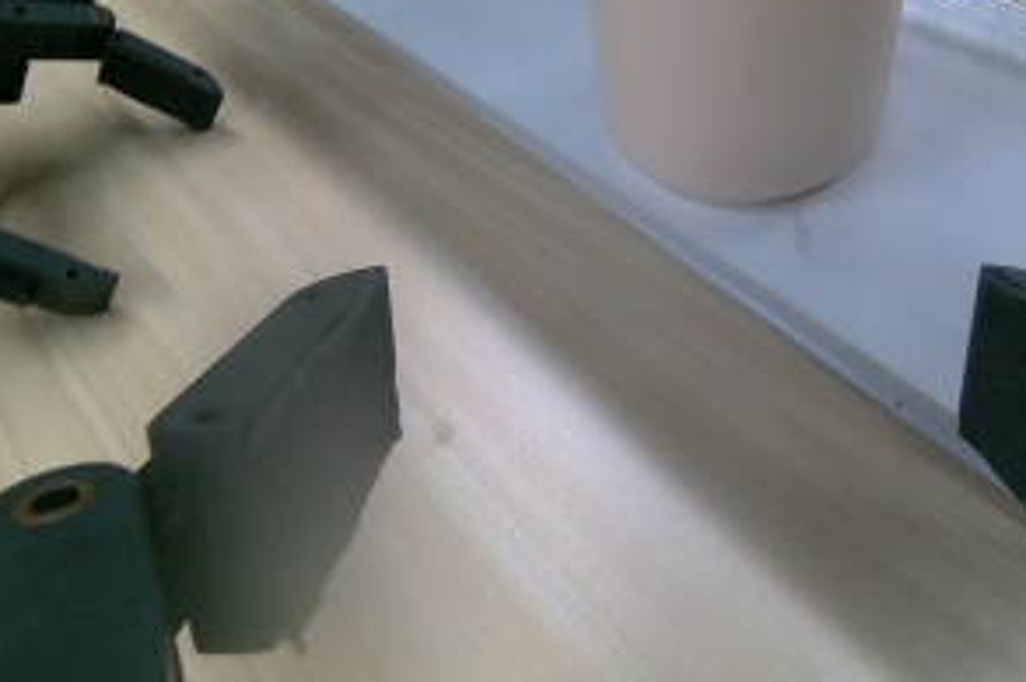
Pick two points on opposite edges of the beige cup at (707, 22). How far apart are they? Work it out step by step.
Physical size ≈ 7.7 cm
Opposite edges: (593, 22), (898, 22)
Size in the image = 898 − 593 = 305 px
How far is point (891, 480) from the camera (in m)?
0.18
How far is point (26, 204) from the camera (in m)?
0.28
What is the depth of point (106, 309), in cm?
24.1
